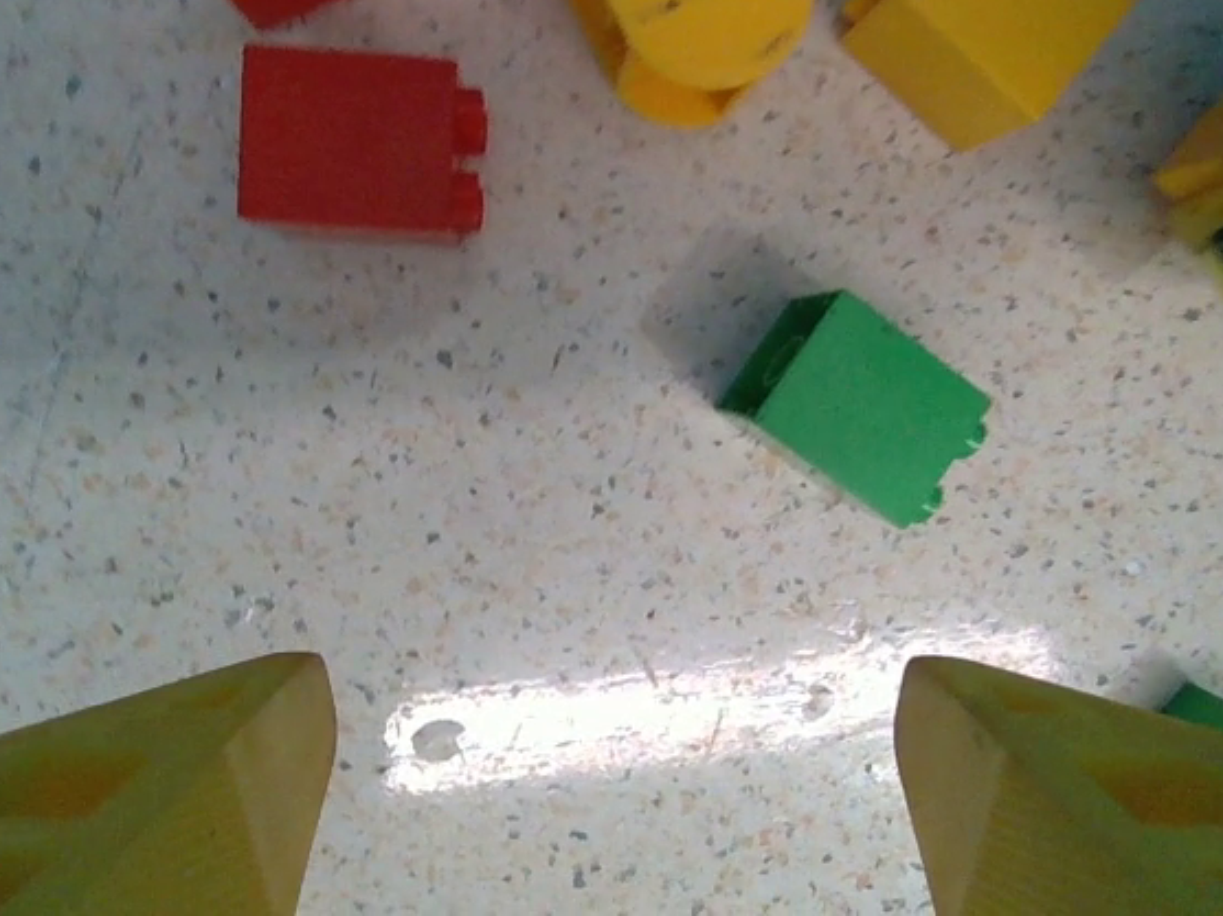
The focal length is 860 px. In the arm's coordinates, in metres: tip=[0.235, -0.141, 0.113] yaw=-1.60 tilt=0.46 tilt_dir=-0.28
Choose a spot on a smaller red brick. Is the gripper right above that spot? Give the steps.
Smaller red brick: at (358, 137)
Where the gripper would land: (559, 527)
Error right in the picture ≈ -0.038 m
Error up in the picture ≈ 0.078 m
Picture right, in the arm's axes = (cos(yaw), sin(yaw)) = (cos(-1.60), sin(-1.60)) = (-0.029, -1.000)
Picture up, in the arm's axes = (-sin(yaw), cos(yaw)) = (1.000, -0.029)
Move = error right × picture right + error up × picture up = -0.038 × (-0.029, -1.000) + 0.078 × (1.000, -0.029) = (0.079, 0.036) m
Target = tip + move = (0.235, -0.141) + (0.079, 0.036) = (0.314, -0.105) m
Distance to move = √(0.079² + 0.036²) = 0.087 m
Lined up (within 0.02 m)? 0.087 ≥ 0.02, so no
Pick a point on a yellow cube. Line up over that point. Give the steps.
Yellow cube: at (982, 3)
Where the gripper would land: (559, 527)
Error right in the picture ≈ 0.080 m
Error up in the picture ≈ 0.105 m
Picture right, in the arm's axes = (cos(yaw), sin(yaw)) = (cos(-1.60), sin(-1.60)) = (-0.029, -1.000)
Picture up, in the arm's axes = (-sin(yaw), cos(yaw)) = (1.000, -0.029)
Move = error right × picture right + error up × picture up = 0.080 × (-0.029, -1.000) + 0.105 × (1.000, -0.029) = (0.103, -0.083) m
Target = tip + move = (0.235, -0.141) + (0.103, -0.083) = (0.338, -0.224) m
Distance to move = √(0.103² + (-0.083)²) = 0.132 m
Lined up to begin with (within 0.02 m)? 0.132 ≥ 0.02, so no
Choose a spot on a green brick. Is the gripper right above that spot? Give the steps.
Green brick: at (859, 405)
Where the gripper would land: (559, 527)
Error right in the picture ≈ 0.056 m
Error up in the picture ≈ 0.029 m
Picture right, in the arm's axes = (cos(yaw), sin(yaw)) = (cos(-1.60), sin(-1.60)) = (-0.029, -1.000)
Picture up, in the arm's axes = (-sin(yaw), cos(yaw)) = (1.000, -0.029)
Move = error right × picture right + error up × picture up = 0.056 × (-0.029, -1.000) + 0.029 × (1.000, -0.029) = (0.027, -0.057) m
Target = tip + move = (0.235, -0.141) + (0.027, -0.057) = (0.262, -0.198) m
Distance to move = √(0.027² + (-0.057)²) = 0.063 m
Lined up (within 0.02 m)? 0.063 ≥ 0.02, so no
